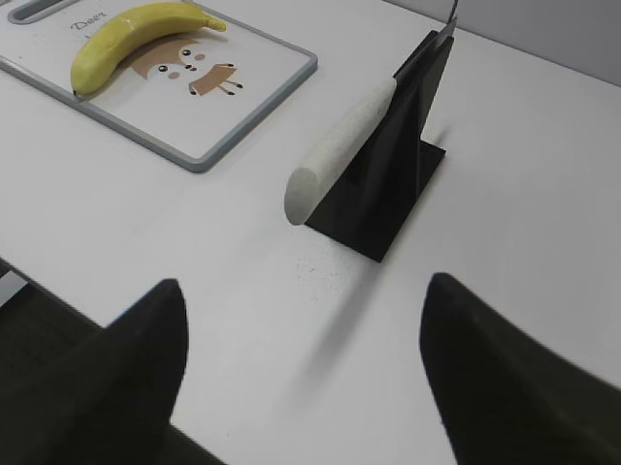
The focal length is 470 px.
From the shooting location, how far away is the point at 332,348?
33.7 cm

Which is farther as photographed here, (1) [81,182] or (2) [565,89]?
(2) [565,89]

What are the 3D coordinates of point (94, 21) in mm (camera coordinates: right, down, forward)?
(-251, -223, 553)

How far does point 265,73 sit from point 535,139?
0.959ft

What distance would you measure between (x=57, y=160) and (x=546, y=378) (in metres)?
0.44

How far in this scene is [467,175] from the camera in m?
0.45

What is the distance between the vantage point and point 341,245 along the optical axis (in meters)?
0.39

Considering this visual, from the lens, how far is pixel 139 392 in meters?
0.09

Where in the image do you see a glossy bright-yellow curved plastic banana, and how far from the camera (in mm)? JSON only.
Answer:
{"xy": [130, 39], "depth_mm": 499}

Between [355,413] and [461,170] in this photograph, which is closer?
[355,413]

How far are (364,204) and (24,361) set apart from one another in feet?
3.05

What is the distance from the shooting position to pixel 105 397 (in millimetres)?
75

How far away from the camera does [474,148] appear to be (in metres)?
0.48

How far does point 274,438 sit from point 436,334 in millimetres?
224

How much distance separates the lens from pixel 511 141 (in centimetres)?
48.9

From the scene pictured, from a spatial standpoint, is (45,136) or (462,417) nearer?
(462,417)

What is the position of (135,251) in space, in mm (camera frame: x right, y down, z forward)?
(-138, 29, 374)

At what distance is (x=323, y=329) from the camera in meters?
0.34
